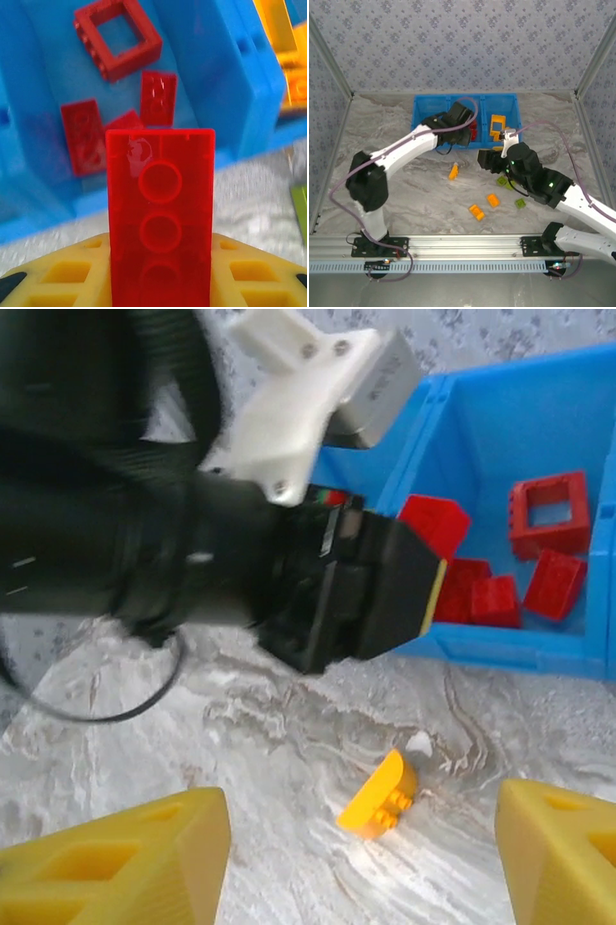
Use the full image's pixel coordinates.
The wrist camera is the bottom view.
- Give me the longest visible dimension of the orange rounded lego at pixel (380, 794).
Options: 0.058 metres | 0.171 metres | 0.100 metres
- 0.058 metres
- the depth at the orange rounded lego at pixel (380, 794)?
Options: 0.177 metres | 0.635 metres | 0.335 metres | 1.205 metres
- 0.335 metres
